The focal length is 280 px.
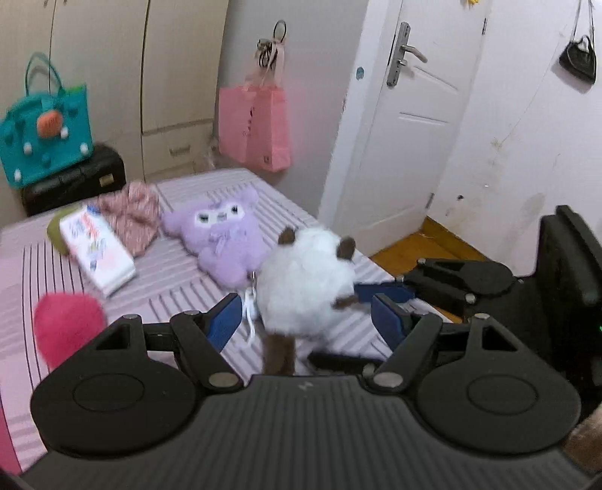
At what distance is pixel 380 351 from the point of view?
0.661 ft

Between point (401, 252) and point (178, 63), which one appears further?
point (401, 252)

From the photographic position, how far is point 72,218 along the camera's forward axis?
0.182 m

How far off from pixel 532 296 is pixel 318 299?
0.150 m

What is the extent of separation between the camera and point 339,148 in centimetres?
76.0

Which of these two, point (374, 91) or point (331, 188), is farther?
point (331, 188)

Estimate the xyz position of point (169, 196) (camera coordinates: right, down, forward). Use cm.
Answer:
(-16.8, -4.7, 32.3)

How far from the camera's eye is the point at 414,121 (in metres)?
0.935

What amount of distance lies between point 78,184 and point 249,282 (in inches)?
26.99

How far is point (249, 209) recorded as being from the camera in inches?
10.64

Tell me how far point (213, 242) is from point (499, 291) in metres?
0.226

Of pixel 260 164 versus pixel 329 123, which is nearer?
pixel 329 123

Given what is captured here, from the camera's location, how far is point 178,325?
87mm

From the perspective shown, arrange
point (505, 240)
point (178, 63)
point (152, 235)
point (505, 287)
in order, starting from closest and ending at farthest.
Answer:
1. point (505, 287)
2. point (152, 235)
3. point (178, 63)
4. point (505, 240)

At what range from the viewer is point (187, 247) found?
255 mm

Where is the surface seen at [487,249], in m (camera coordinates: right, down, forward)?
(1.054, 0.092, 1.357)

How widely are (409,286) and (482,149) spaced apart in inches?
56.03

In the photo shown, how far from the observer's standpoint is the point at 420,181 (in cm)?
125.2

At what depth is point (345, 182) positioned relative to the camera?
873 millimetres

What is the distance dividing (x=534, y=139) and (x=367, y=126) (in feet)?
3.294

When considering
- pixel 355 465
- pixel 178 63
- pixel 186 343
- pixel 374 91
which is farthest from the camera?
pixel 178 63

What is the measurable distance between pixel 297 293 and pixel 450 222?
5.146 ft

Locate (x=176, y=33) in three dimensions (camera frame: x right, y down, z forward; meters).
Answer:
(-0.451, -0.710, 0.737)
